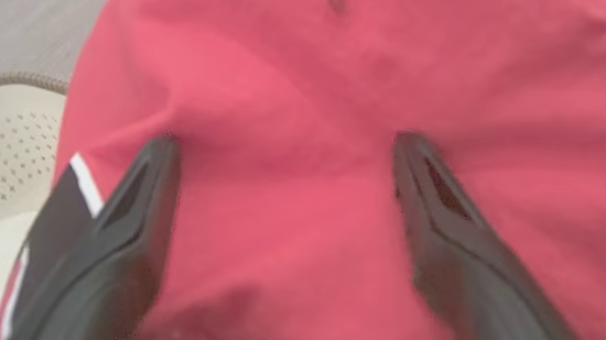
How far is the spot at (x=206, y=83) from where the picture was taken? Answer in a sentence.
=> The range from the camera to the spot at (x=206, y=83) is 10.0 centimeters.
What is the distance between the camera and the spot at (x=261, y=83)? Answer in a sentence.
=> The distance between the lens and the spot at (x=261, y=83) is 10.3 centimeters.
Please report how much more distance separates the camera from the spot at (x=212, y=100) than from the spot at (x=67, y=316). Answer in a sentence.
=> Behind the spot at (x=67, y=316), at a greater camera distance, sits the spot at (x=212, y=100), by 2.9 centimeters.
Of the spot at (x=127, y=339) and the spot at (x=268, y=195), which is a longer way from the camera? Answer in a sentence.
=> As for the spot at (x=127, y=339) and the spot at (x=268, y=195), the farther away is the spot at (x=268, y=195).
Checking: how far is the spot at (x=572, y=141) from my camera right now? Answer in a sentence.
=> The spot at (x=572, y=141) appears at a camera distance of 9.1 centimeters.
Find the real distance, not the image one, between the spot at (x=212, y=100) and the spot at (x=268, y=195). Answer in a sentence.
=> The Euclidean distance from the spot at (x=212, y=100) to the spot at (x=268, y=195) measures 2.0 centimeters.
